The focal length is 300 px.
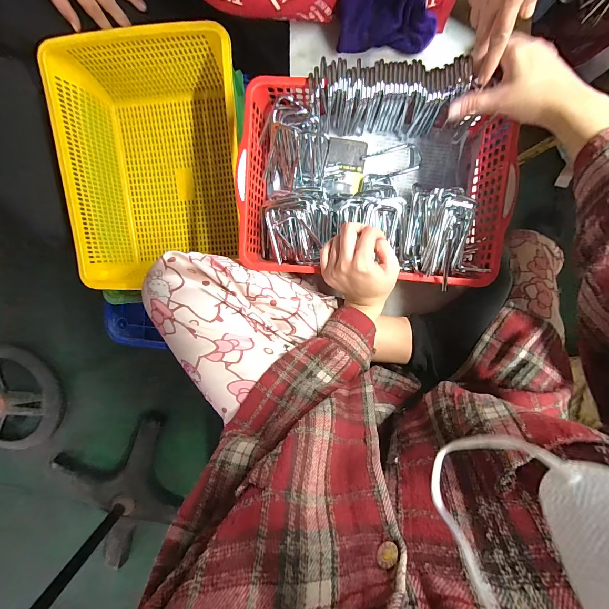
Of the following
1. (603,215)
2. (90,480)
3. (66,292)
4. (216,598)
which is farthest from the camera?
(90,480)

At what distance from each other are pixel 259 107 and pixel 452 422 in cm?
47.5

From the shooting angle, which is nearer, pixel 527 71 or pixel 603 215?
pixel 603 215

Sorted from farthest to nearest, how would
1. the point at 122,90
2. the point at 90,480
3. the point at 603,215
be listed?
the point at 90,480 > the point at 122,90 > the point at 603,215

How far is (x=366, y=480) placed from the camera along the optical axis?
0.813 feet

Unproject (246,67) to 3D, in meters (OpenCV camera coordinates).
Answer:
(-0.139, -0.574, 0.725)

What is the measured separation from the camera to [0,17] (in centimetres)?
48.5

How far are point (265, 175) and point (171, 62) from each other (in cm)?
28.7

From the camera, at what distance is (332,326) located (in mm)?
411

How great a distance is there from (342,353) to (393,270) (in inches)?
4.97

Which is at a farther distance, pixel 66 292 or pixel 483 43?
pixel 66 292

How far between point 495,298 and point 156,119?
0.70m

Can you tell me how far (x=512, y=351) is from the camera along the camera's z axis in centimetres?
43.3

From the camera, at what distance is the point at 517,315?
0.46 m

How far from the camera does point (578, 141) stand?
309 mm

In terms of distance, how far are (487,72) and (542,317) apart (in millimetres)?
340

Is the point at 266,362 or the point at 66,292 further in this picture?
the point at 66,292

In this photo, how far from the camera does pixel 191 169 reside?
60.4 centimetres

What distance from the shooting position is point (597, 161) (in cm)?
29.1

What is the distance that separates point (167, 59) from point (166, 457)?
1.21m

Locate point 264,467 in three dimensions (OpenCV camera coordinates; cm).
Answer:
(-3.2, 13.0, 23.9)

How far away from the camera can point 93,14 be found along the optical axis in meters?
0.47

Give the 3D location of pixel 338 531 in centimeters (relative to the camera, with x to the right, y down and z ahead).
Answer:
(2.5, 16.6, 22.0)
